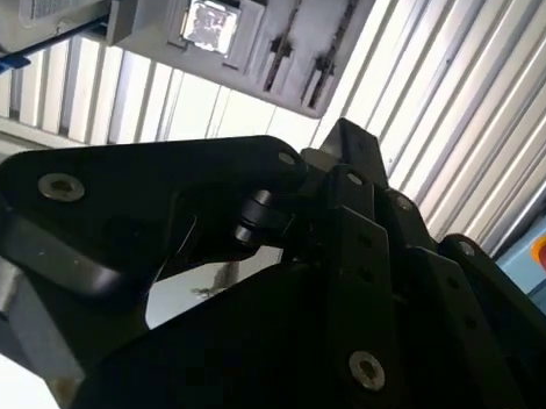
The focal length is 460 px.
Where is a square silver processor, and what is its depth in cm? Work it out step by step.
Position in the image: (209, 28)
Edge pixels: (184, 16), (235, 33)
Span in pixels = √((235 - 184)² + (33 - 16)²) = 54 px
True span ≈ 3.7 cm
Distance from the camera = focal length · true span / span in pixels = 460 · 3.7 / 54 = 31.5 cm
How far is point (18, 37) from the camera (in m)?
0.224
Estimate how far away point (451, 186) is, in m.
0.424
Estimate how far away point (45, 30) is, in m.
0.247
